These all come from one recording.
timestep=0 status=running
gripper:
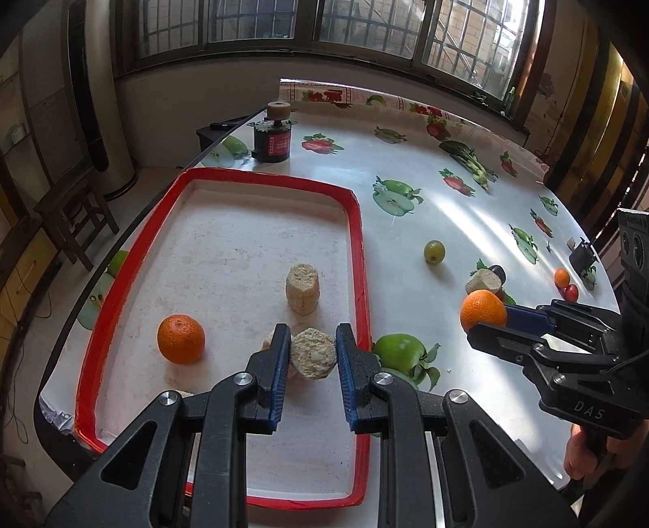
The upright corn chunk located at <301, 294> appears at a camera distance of 7.2 inches.
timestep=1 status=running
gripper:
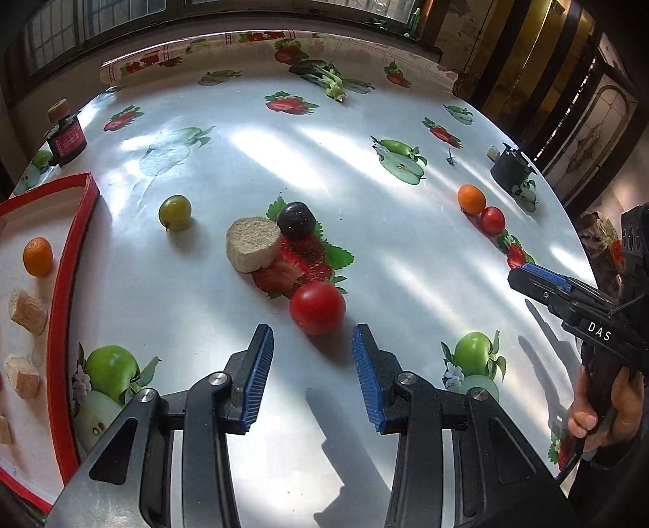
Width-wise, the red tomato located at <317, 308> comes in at 1.2 inches.
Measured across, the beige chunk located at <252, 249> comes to 1.4 inches.
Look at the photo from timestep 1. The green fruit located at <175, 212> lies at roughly 6.4 inches from the camera.
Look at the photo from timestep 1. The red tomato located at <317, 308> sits 5.4 inches from the camera.
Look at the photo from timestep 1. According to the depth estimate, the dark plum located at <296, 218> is 6.7 inches from the camera.
